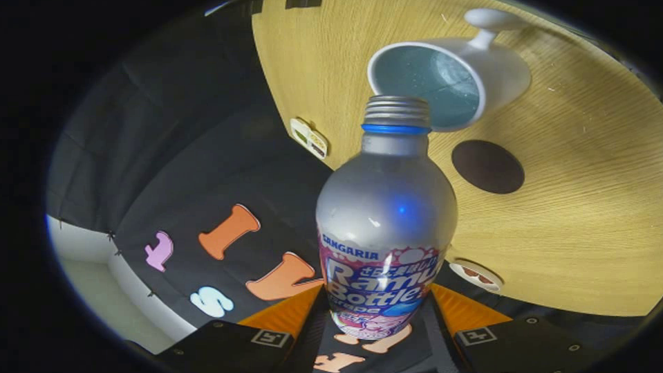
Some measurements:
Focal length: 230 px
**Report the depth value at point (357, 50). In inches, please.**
8.1 inches, roughly.

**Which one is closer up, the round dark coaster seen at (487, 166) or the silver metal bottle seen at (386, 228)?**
It looks like the silver metal bottle is nearer.

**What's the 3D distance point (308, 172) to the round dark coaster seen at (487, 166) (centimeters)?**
Just about 55.9 centimeters.

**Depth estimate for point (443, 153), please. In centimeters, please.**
The depth is 23.6 centimeters.

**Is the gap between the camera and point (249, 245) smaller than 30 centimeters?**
No.

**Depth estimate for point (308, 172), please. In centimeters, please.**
Roughly 70.1 centimeters from the viewpoint.

